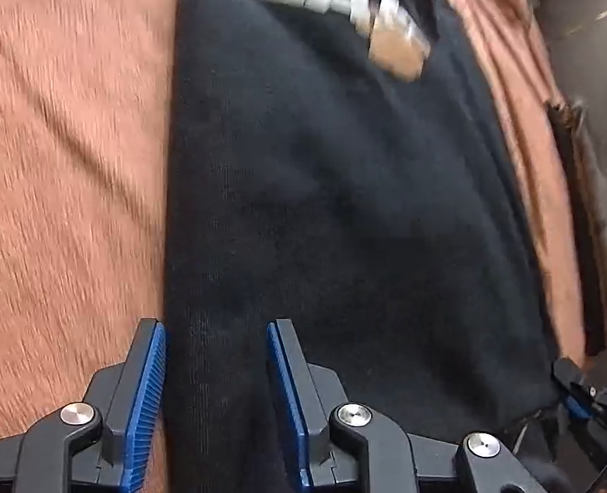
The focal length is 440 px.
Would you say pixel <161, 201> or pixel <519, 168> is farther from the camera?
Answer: Pixel <519, 168>
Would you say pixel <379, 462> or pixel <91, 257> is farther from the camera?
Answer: Pixel <91, 257>
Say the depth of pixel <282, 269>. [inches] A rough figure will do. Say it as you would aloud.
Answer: Five inches
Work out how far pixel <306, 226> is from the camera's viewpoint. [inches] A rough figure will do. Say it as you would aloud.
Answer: Six inches
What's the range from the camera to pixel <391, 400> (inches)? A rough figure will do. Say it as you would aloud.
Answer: Six inches
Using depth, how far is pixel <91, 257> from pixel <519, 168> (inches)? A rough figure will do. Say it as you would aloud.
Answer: Sixteen inches
